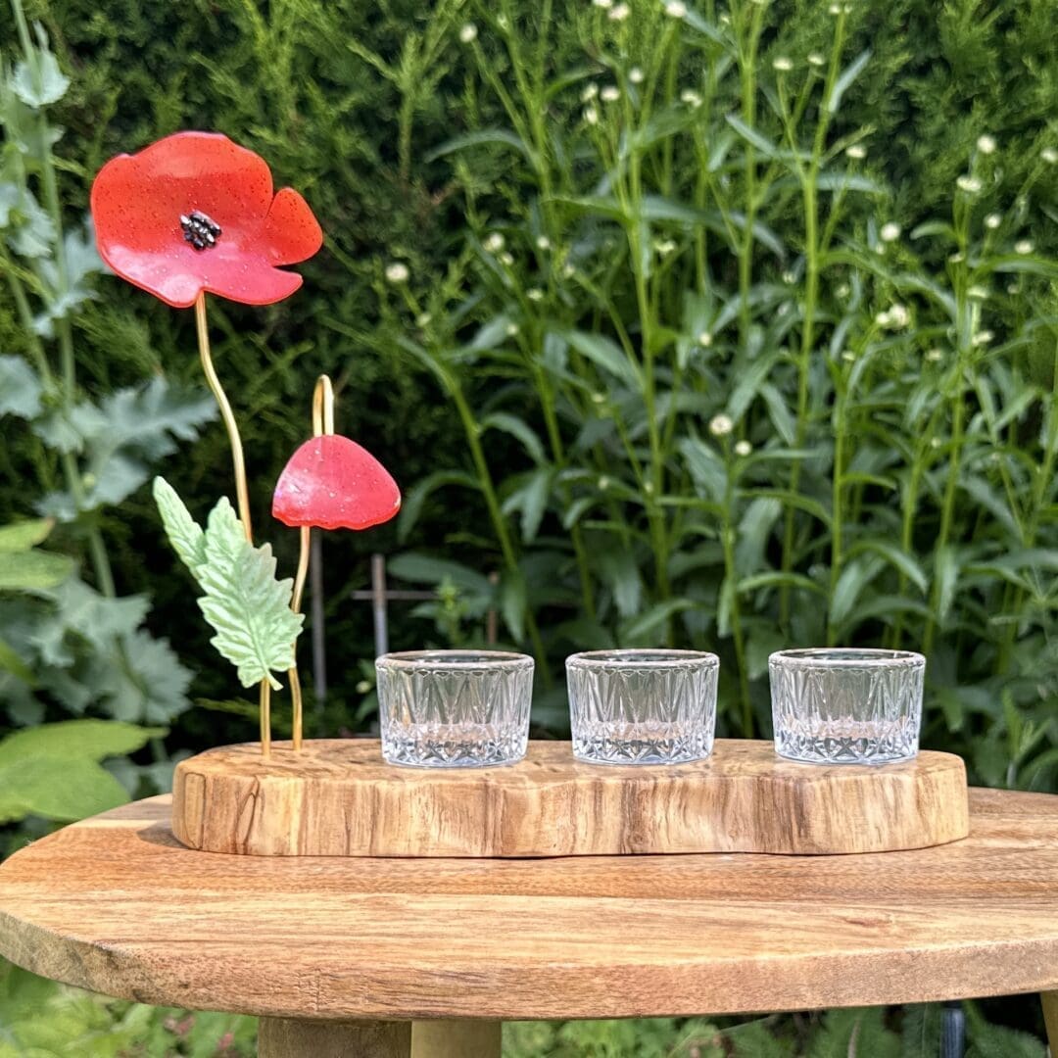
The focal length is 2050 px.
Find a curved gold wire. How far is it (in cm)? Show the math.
Location: (239, 489)
Edge pixels: (204, 295), (271, 752)
Size in pixels = sqrt((271 - 204)^2 + (752 - 295)^2) = 462 px
Real size: about 18.5 cm
Distance = focal length * real size / size in pixels = 2050 * 18.5 / 462 = 82.1 cm
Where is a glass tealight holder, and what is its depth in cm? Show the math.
Location: (455, 708)
Edge pixels: (379, 710), (529, 705)
Size in pixels = sqrt((529 - 379)^2 + (710 - 705)^2) = 150 px
Real size: about 5.8 cm
Distance = focal length * real size / size in pixels = 2050 * 5.8 / 150 = 79.3 cm
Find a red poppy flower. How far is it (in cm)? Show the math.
Location: (200, 221)
Edge pixels: (92, 192), (314, 251)
Size in pixels = sqrt((314 - 92)^2 + (251 - 192)^2) = 230 px
Real size: about 9.1 cm
Distance = focal length * real size / size in pixels = 2050 * 9.1 / 230 = 81.1 cm
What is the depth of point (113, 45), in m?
1.291
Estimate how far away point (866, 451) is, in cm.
118.1
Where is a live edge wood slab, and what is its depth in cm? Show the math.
Location: (559, 803)
Edge pixels: (179, 803), (966, 803)
Size in pixels = 966 - 179 = 787 px
Real size: about 29.2 cm
Distance = focal length * real size / size in pixels = 2050 * 29.2 / 787 = 76.1 cm
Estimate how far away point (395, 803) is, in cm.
75.7
